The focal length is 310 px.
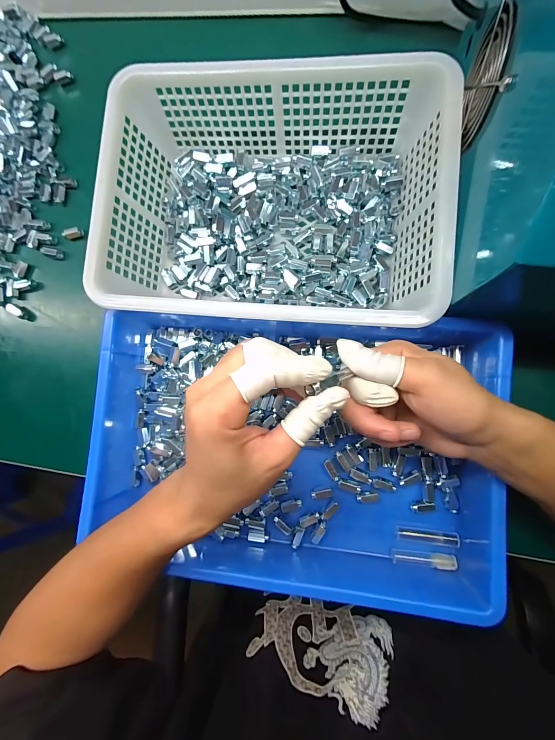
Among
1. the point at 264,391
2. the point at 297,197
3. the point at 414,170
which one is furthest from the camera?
the point at 297,197

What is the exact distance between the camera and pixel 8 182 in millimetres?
386

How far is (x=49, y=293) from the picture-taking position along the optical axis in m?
0.381

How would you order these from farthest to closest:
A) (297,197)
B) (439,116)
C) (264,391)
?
(297,197) → (439,116) → (264,391)

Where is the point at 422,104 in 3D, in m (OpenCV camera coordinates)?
(0.133, -0.244, 0.282)

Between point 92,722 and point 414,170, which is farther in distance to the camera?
point 414,170

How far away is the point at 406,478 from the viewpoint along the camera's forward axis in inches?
12.08

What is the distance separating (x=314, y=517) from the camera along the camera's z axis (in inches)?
12.37

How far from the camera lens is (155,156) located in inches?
13.37

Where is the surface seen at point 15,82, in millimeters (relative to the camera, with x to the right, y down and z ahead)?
(-335, -368, 393)

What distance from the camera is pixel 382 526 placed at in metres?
0.309

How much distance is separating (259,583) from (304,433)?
20.6cm

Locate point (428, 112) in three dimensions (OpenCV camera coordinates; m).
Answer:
(0.136, -0.232, 0.277)

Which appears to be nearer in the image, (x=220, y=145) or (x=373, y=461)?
(x=373, y=461)

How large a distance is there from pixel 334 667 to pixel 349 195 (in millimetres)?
432

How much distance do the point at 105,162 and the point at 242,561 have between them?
1.324 feet

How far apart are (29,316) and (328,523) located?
16.88 inches

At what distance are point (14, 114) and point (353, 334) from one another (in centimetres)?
50.5

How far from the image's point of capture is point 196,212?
1.115 feet

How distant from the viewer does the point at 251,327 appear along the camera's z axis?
33.2cm

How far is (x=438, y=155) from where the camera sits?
262mm

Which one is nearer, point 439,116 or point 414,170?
point 439,116

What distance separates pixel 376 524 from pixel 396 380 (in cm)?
19.3
